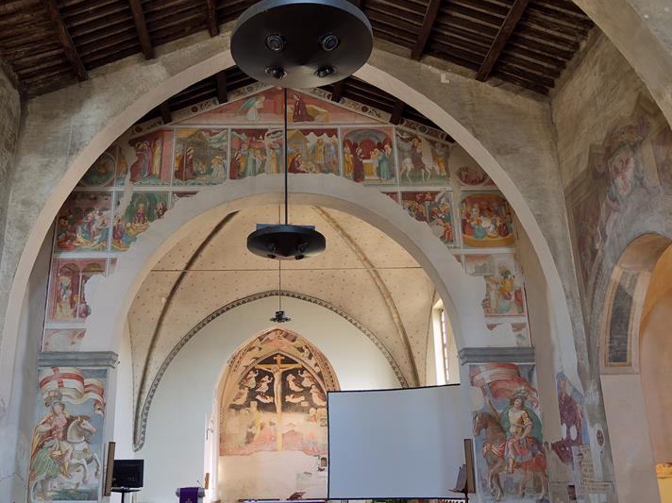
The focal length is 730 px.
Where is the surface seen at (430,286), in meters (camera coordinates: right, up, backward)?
(2.39, -0.88, -18.75)

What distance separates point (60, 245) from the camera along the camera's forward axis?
41.2 feet

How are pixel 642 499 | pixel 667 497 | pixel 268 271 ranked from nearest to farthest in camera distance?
pixel 642 499, pixel 667 497, pixel 268 271

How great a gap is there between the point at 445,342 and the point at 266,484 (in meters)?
7.89

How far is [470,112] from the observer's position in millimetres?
11770

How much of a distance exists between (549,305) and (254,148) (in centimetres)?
572

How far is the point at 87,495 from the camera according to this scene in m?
11.4

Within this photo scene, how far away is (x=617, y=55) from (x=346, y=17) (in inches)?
224

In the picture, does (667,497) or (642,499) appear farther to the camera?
(667,497)

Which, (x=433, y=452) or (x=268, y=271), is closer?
(x=433, y=452)

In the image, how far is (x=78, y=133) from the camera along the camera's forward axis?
441 inches

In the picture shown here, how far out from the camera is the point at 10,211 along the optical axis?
35.0ft

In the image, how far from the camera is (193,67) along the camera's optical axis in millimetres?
11581

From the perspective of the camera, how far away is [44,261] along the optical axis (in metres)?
12.4

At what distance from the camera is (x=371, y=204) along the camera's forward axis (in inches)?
510

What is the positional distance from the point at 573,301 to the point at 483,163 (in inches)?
103

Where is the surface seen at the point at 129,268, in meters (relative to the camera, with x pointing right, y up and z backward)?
(-3.55, -0.29, -12.41)

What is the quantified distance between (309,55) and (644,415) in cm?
732

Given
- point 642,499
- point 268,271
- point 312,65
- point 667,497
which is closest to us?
point 312,65

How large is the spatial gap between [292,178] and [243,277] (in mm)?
6806

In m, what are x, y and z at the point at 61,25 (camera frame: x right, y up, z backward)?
(-3.85, 3.18, -10.01)

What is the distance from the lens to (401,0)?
1081 centimetres

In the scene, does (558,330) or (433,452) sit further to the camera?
(433,452)
